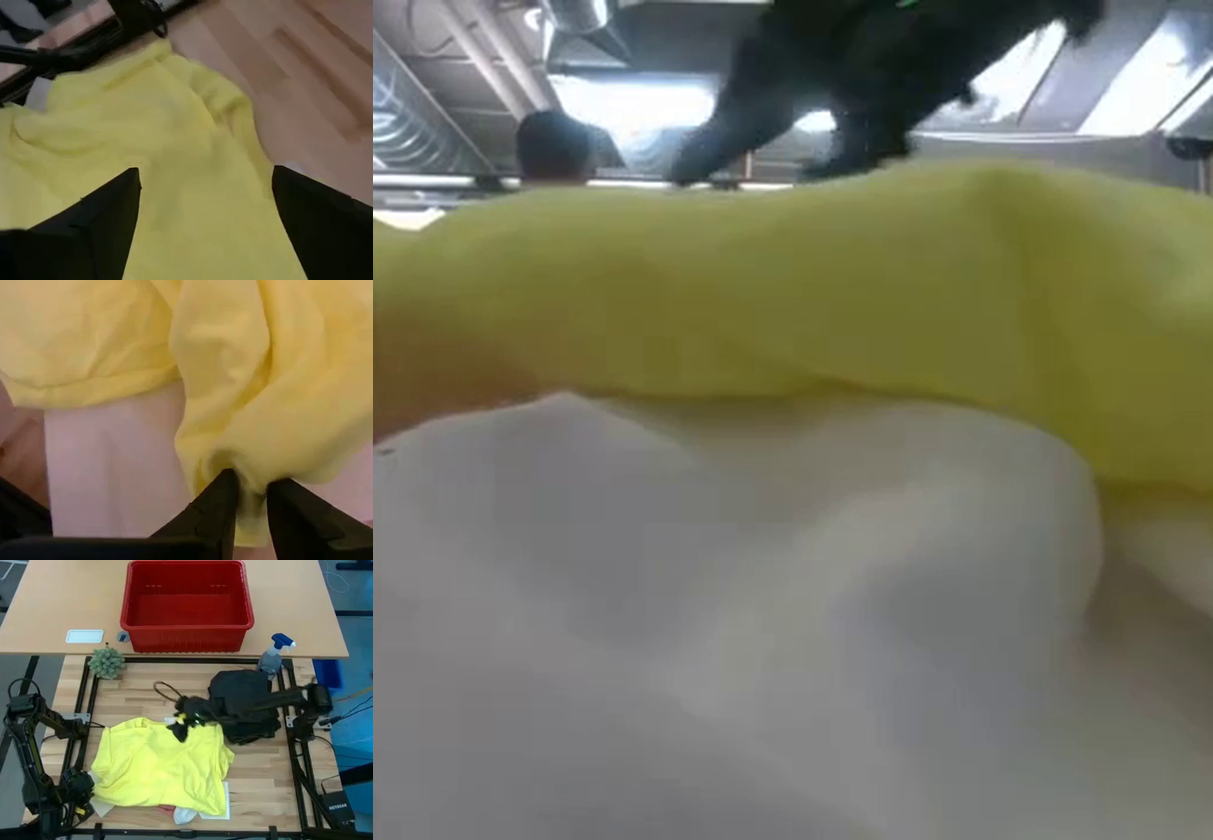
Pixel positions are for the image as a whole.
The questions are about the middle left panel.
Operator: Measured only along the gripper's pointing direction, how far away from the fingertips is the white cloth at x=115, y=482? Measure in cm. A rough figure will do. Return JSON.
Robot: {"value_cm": 4}
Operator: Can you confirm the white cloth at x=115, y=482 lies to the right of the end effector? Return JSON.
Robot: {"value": false}
